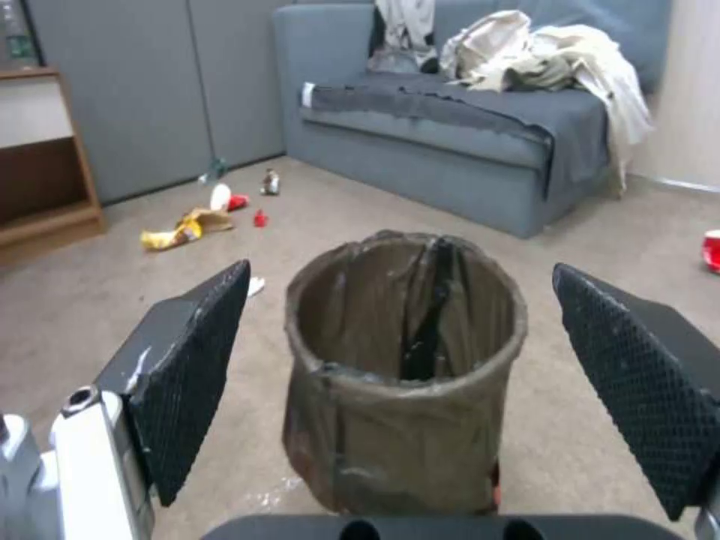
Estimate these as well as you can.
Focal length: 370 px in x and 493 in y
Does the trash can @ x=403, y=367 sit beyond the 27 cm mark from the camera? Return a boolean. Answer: True
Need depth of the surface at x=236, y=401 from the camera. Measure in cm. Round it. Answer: 68 cm.
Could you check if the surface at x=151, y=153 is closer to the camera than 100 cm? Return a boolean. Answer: False
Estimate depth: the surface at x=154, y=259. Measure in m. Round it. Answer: 1.16 m.
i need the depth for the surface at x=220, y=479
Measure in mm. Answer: 552 mm.
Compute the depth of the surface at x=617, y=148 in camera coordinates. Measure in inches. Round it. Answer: 46 in.
